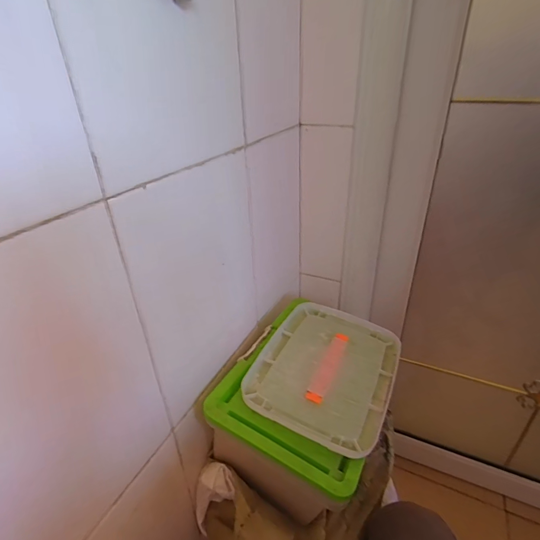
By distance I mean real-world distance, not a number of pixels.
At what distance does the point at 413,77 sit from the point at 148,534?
3.364 ft

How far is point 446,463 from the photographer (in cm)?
96.5

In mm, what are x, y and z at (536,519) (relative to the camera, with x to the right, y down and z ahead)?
(690, 647, 900)

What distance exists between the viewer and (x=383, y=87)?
606mm

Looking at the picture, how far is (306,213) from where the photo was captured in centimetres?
77.6

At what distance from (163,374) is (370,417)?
30.5cm

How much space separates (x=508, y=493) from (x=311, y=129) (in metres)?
1.056

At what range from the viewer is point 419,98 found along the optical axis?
0.596 meters

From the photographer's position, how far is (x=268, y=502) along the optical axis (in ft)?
1.806

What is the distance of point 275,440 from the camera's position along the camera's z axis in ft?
1.552

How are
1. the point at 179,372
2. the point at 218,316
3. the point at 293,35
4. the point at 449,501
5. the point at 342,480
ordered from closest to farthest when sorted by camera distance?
the point at 342,480 < the point at 179,372 < the point at 218,316 < the point at 293,35 < the point at 449,501

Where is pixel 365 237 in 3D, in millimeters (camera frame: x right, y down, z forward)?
(210, -71, 764)

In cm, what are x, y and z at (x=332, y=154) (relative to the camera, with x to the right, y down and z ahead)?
(12.4, -22.9, 69.2)

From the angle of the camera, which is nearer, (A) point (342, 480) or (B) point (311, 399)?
(A) point (342, 480)

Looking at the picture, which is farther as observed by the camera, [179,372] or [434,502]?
[434,502]

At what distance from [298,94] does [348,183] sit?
7.66 inches

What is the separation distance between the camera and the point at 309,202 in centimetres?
76.2

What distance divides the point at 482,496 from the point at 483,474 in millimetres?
81

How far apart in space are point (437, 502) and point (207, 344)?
0.937 m

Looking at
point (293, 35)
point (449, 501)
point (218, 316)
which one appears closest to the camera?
point (218, 316)

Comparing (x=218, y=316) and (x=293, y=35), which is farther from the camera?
(x=293, y=35)

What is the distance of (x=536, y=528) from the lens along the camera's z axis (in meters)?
0.908

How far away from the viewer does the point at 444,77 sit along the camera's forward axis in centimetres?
56.8
